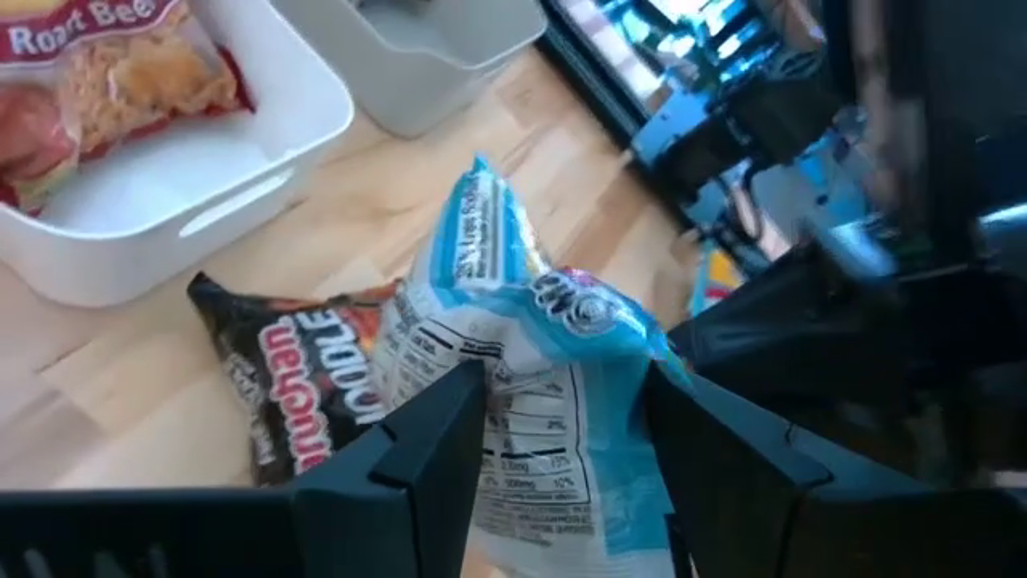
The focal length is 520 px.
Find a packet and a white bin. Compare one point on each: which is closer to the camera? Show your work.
Packet: pixel (572, 504), depth: about 10.7 cm
White bin: pixel (105, 259), depth: about 17.9 cm
Depths: 10.7 < 17.9
Answer: packet
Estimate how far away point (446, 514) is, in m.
0.074
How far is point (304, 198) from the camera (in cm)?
30.3
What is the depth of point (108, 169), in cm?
23.9
